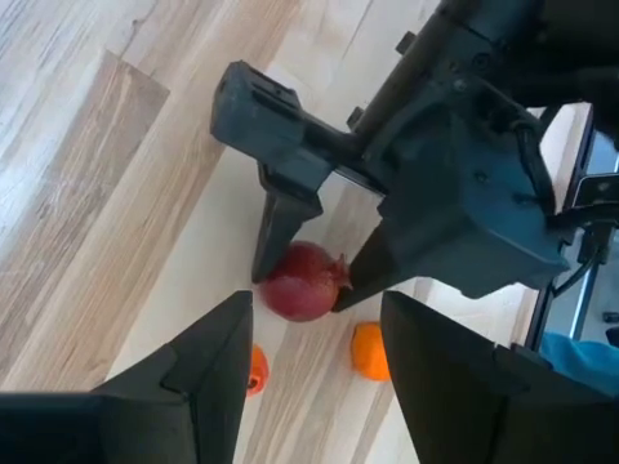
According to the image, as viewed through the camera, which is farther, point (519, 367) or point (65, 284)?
point (65, 284)

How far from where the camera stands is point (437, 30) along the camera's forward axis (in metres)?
0.168

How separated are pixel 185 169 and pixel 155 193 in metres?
0.023

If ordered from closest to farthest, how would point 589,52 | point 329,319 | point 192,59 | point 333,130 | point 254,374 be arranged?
point 589,52 < point 333,130 < point 254,374 < point 192,59 < point 329,319

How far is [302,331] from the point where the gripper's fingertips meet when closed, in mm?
173

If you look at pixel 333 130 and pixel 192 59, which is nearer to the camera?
pixel 333 130

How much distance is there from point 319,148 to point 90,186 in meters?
0.127

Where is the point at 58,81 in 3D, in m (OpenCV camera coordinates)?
(-0.133, -0.079, 0.213)

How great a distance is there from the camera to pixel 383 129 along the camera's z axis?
0.182m

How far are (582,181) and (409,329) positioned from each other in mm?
416

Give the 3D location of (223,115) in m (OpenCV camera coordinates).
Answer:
(-0.033, -0.044, 0.156)

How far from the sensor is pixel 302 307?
23.4cm

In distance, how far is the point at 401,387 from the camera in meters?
0.093

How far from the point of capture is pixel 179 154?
0.242m

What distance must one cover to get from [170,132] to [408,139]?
0.455 ft

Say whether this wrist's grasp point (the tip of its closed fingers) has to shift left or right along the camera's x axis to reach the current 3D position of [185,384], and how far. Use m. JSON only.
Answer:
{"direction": "left", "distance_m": 0.022}

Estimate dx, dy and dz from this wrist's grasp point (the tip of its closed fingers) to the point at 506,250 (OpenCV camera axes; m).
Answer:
(0.062, -0.014, 0.035)

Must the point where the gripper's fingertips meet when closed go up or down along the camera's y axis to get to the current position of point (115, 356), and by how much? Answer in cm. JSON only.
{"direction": "down", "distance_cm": 4.7}

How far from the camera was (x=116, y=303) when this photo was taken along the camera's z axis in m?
0.222

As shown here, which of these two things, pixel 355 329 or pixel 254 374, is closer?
pixel 254 374

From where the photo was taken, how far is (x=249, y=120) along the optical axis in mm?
158

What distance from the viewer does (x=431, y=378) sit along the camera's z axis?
0.260ft

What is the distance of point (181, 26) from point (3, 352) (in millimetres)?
204

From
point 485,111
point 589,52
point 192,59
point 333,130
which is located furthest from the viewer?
point 192,59

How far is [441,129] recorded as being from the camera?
168mm

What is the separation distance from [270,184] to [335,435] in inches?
7.65

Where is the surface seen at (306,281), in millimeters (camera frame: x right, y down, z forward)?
(-2, 27, 230)
